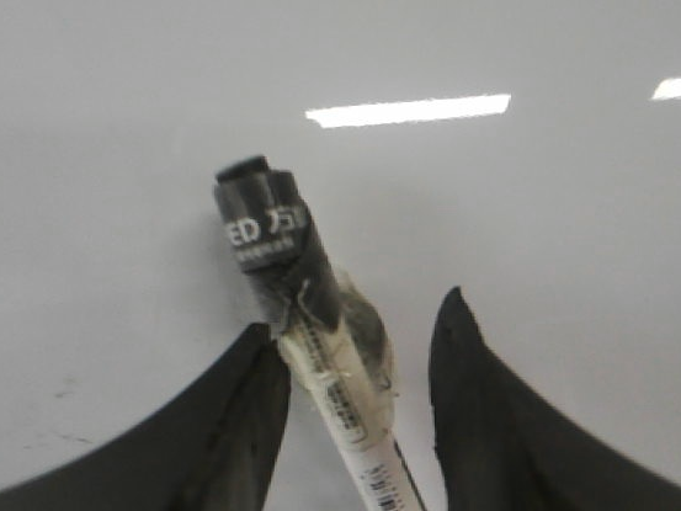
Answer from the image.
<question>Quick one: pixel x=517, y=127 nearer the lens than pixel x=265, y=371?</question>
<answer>No</answer>
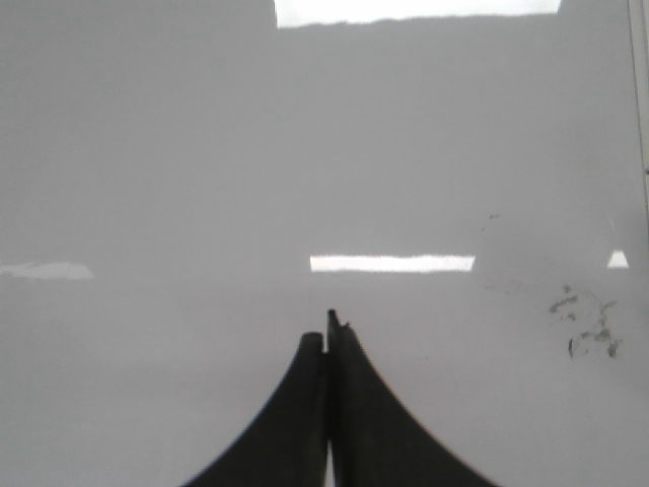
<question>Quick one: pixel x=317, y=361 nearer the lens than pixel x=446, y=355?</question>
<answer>Yes</answer>
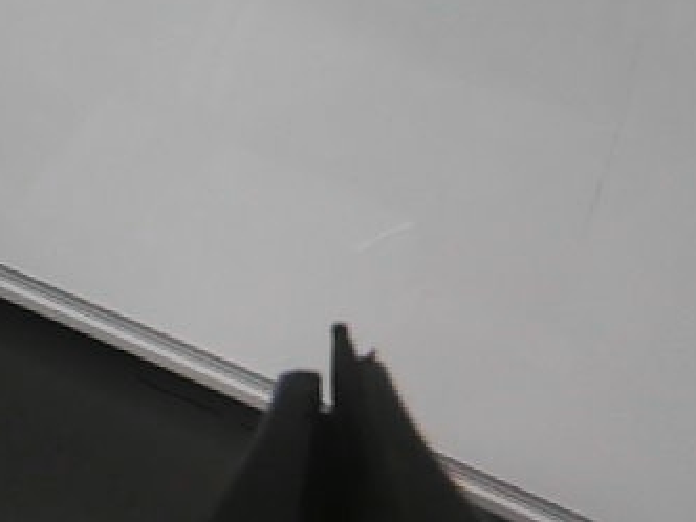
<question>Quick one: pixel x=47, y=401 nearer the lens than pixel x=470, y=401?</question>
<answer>No</answer>
